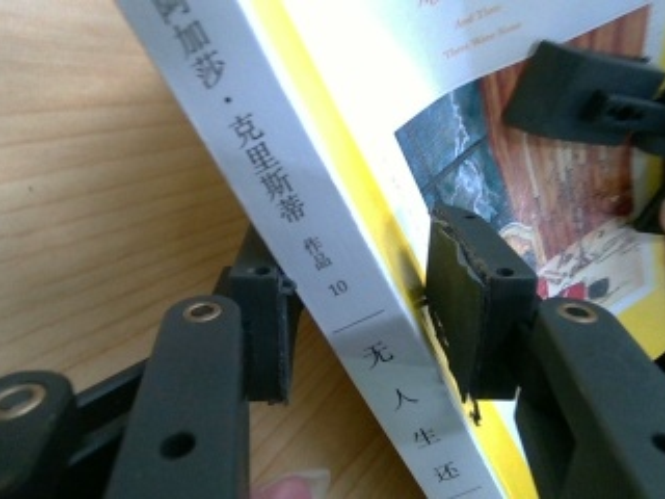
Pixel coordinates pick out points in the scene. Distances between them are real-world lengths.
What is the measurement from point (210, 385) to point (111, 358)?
0.068 m

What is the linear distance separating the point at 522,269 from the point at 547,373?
0.018 m

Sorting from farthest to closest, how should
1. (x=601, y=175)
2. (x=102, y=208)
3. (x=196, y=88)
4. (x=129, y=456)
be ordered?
(x=601, y=175)
(x=102, y=208)
(x=196, y=88)
(x=129, y=456)

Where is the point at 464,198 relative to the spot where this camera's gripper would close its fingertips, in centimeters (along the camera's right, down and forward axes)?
(3.0, -1.8, 2.7)

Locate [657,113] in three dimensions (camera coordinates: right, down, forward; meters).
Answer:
(0.094, -0.039, 0.129)

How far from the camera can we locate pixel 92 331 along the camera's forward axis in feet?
0.370

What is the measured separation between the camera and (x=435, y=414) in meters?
0.101

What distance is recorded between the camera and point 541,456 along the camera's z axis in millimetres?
70

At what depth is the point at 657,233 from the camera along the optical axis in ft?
0.549

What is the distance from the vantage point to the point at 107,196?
0.445 ft

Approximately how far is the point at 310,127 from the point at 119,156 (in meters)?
0.095

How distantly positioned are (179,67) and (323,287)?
1.82 inches

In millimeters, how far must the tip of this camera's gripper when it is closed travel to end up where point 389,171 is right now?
30

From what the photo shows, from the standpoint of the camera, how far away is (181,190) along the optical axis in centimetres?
15.6

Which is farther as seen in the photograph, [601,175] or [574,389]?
[601,175]

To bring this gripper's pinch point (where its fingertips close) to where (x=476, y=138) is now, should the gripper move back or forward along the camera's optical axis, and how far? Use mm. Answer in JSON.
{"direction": "forward", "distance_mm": 24}

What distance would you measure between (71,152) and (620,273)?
199 millimetres

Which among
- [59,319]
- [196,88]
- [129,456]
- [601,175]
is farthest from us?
[601,175]

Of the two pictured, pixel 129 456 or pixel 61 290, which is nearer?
pixel 129 456

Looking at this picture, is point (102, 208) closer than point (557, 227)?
Yes

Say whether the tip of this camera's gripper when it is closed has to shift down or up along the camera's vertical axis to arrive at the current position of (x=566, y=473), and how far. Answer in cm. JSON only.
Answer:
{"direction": "down", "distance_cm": 3.0}

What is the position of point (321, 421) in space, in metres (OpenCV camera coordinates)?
(-0.004, 0.054, 0.141)

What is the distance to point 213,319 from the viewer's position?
0.235ft

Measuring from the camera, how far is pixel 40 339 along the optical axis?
0.342 feet

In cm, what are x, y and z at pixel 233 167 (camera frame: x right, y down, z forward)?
(-1.7, -1.4, 8.0)

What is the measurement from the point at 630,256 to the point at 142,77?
20.0 cm

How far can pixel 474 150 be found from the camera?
13.6 cm
